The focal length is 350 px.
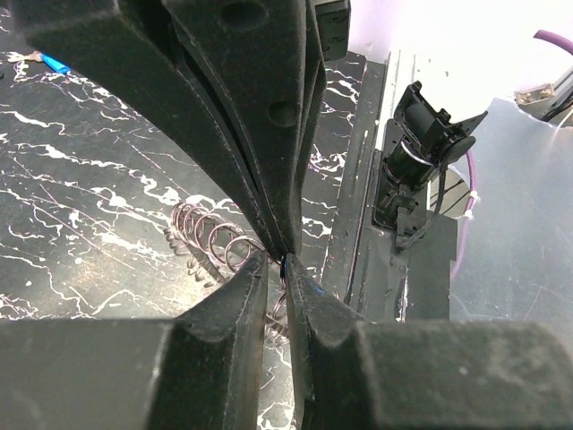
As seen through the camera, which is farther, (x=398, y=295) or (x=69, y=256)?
(x=398, y=295)

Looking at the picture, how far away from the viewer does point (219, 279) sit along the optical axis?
0.38 meters

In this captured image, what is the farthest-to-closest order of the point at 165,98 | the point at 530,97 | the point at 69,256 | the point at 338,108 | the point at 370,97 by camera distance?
the point at 530,97
the point at 370,97
the point at 338,108
the point at 69,256
the point at 165,98

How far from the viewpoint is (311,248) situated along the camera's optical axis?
0.42 meters

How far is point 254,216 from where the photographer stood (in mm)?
126

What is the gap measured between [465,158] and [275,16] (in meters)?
0.56

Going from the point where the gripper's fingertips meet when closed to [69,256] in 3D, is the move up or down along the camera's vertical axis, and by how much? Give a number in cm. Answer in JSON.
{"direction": "down", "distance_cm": 2.3}

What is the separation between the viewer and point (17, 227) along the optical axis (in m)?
0.38

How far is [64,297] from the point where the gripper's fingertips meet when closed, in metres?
0.30

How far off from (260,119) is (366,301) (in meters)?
0.35

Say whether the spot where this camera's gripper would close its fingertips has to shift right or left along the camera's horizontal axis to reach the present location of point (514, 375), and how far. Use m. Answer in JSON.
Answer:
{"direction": "right", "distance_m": 0.023}

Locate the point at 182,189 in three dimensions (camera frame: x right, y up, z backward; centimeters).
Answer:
(-12.0, 3.5, -43.2)

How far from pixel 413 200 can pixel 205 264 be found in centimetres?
28.5

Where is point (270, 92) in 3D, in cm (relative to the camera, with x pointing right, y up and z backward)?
(-0.2, 2.9, -8.1)

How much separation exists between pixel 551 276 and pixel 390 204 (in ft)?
0.76

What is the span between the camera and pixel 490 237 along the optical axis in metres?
0.47

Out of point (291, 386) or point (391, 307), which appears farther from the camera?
point (391, 307)

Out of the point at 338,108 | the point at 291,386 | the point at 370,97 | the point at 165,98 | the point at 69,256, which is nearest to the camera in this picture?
the point at 165,98

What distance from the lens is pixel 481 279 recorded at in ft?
1.43

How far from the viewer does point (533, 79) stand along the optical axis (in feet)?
2.03

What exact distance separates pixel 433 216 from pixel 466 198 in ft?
0.35

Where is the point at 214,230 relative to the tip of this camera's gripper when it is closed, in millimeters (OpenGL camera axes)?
(-71, 4, -242)

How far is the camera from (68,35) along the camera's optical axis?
0.06m

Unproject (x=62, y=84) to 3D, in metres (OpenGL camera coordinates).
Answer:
(-0.306, 0.187, -0.487)

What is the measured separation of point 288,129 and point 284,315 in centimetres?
30.9

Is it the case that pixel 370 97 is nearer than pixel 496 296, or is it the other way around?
pixel 496 296

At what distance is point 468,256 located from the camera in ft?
1.47
